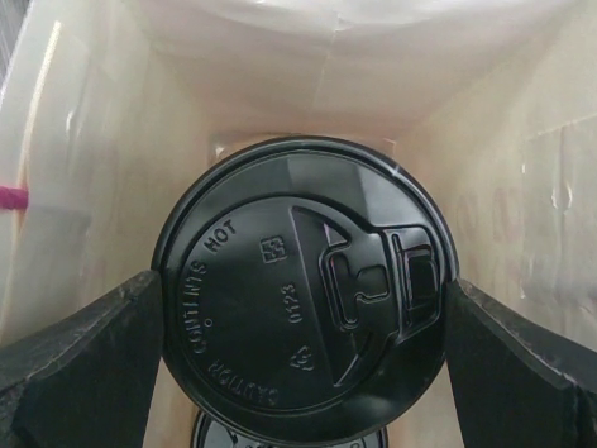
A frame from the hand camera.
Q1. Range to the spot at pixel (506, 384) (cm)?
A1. 9.8 cm

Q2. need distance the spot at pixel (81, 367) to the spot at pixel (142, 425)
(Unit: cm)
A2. 4.0 cm

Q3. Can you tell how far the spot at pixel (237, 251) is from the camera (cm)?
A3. 14.6 cm

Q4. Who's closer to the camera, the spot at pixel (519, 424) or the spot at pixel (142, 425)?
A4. The spot at pixel (519, 424)

